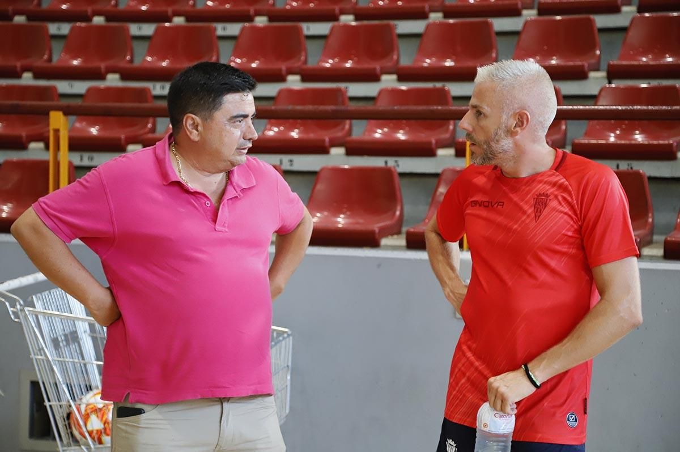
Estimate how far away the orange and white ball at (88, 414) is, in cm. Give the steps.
Opposite edges: (94, 389), (94, 446)
True span ≈ 18.0 cm
Apparent span = 446 - 389 = 57 px
Focal length ≈ 820 px
Depth = focal length × true span / apparent span = 820 × 18.0 / 57 = 258.9 cm
